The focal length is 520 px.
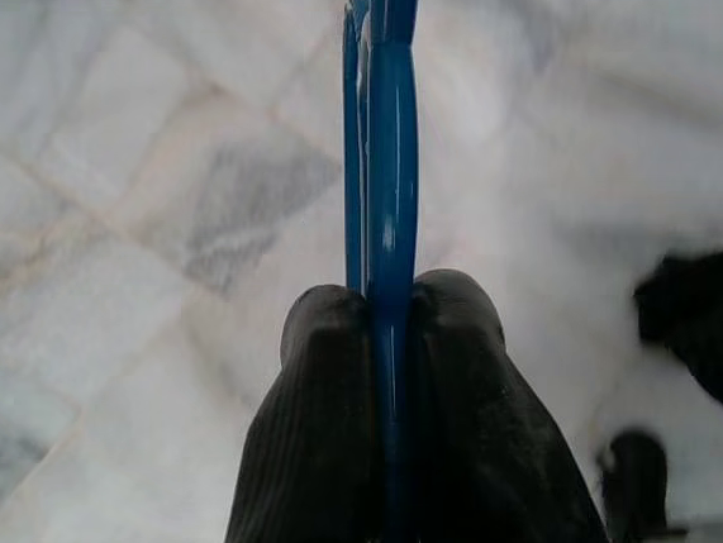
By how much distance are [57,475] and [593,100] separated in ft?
2.874

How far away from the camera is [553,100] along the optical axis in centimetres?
70.5

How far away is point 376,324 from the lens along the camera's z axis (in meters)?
0.082

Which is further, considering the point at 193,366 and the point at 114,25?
the point at 114,25

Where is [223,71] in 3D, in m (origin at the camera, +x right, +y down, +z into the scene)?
(-0.198, -0.286, 0.732)

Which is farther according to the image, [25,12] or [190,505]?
[25,12]

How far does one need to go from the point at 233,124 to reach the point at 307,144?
109mm

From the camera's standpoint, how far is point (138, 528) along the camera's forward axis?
25.89 inches

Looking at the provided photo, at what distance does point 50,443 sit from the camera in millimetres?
674

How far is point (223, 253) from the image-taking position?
0.693 meters

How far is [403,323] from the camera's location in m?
0.082

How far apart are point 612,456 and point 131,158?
0.751 metres

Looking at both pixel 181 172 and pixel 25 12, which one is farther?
pixel 25 12

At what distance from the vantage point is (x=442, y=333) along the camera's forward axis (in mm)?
71

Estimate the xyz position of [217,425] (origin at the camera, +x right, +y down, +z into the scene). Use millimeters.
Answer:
(-189, 203, 669)

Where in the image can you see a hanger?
[383, 161]

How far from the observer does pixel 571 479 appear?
5.7 cm
